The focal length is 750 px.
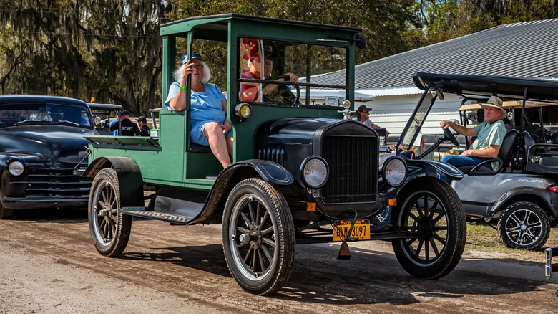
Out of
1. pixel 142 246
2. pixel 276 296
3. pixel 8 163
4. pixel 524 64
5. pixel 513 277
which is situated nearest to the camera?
pixel 276 296

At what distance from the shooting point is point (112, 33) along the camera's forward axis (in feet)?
120

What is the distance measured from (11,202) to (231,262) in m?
5.52

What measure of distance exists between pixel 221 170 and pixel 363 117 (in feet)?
19.6

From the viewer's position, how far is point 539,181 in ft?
29.0

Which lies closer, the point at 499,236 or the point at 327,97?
the point at 327,97

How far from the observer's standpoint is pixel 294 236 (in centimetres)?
571

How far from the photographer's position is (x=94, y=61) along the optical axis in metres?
37.2

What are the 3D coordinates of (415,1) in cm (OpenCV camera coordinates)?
(780, -887, 4303)

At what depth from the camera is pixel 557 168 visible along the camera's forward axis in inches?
344

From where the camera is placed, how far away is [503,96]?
10.4 m

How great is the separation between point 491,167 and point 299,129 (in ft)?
13.0

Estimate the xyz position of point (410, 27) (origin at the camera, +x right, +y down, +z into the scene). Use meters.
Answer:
(9.06, -8.87, 51.59)

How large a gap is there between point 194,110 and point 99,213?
1.77 metres

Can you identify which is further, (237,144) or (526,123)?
(526,123)

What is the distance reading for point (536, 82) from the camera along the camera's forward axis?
9445mm

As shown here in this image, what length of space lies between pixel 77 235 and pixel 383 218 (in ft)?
12.7

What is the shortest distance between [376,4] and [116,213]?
31.2 meters

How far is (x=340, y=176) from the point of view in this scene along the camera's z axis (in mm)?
6324

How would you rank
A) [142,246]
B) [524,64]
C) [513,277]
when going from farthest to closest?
[524,64]
[142,246]
[513,277]

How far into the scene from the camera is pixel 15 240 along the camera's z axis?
881 centimetres

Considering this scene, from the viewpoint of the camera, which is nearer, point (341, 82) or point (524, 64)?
point (341, 82)

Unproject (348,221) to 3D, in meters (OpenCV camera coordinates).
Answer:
(0.57, 0.53, 6.25)
